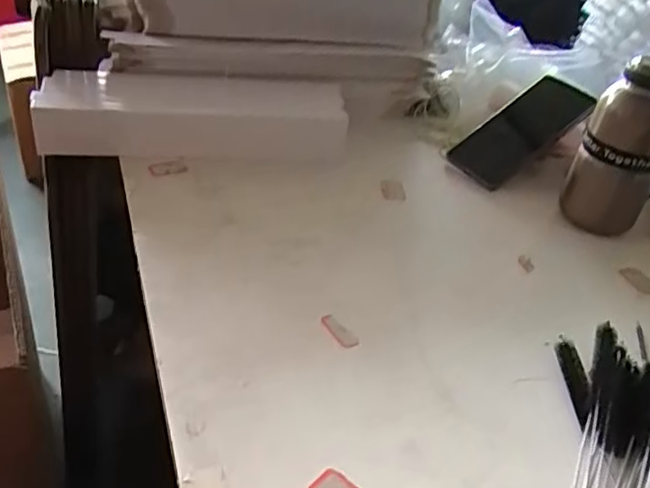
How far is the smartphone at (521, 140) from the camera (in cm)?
69.3
